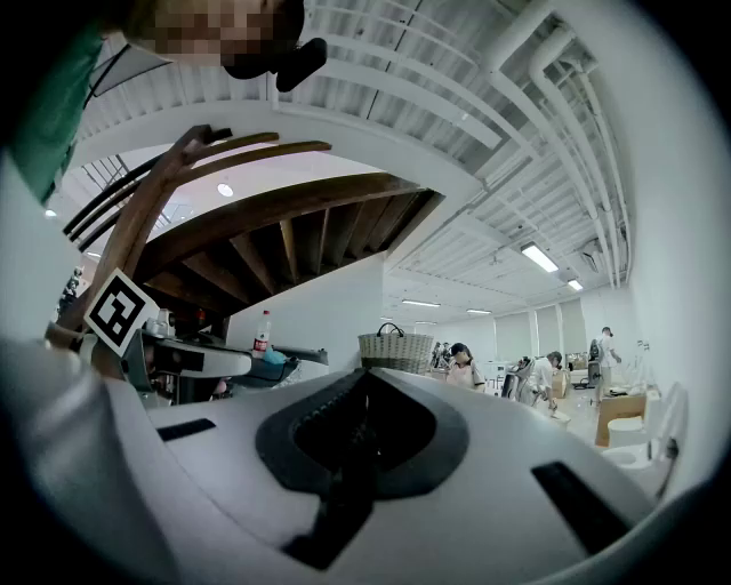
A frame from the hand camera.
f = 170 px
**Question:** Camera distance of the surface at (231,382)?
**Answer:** 46.0cm

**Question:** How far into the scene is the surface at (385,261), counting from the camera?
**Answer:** 258.8cm

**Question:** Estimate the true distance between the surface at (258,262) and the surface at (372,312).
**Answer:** 151.2cm

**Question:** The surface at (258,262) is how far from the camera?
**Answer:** 124.3cm

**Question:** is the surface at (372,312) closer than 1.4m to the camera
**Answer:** nope

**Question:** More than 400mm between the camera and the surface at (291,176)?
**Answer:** yep

